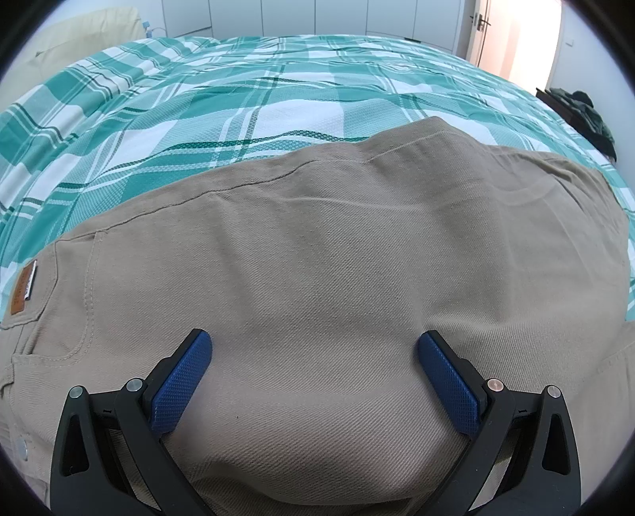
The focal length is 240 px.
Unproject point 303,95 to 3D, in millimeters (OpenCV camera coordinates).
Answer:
(-12, -179, 219)

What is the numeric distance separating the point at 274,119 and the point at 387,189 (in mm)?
122

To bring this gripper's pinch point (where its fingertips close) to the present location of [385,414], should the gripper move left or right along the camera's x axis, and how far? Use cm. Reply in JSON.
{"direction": "right", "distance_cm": 2.6}

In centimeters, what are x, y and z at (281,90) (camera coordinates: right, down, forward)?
(-3.7, -19.7, 22.9)

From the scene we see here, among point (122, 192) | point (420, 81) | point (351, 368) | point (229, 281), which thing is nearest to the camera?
point (351, 368)

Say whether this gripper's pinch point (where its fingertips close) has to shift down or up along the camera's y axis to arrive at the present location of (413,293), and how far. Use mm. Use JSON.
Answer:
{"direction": "up", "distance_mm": 21}

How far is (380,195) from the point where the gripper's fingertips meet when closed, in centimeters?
8.2

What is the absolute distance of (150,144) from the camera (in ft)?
0.572

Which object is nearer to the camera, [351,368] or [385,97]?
[351,368]

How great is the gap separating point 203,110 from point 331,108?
137 mm

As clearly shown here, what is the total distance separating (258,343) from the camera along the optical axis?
0.099 metres

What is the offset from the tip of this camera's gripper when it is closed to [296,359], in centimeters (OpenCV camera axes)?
(-0.7, 0.5, -3.7)

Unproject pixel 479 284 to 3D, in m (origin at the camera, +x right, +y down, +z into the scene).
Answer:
(0.083, 0.011, 0.102)

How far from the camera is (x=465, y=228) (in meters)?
0.115

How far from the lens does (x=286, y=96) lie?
0.218 m

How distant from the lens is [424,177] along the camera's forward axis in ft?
0.436

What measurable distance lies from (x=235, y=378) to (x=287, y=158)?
0.131 metres

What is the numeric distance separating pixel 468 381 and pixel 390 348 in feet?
0.122

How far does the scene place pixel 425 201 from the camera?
126 mm

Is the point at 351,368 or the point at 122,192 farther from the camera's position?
the point at 122,192

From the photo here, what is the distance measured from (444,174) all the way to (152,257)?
18.1 cm

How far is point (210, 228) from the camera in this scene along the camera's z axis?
125mm

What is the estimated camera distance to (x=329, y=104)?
0.665 feet

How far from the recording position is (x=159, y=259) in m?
0.116

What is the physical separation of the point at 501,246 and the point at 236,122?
221 millimetres

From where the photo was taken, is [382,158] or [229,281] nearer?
[229,281]

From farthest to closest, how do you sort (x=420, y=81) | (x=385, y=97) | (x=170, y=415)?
(x=420, y=81)
(x=385, y=97)
(x=170, y=415)
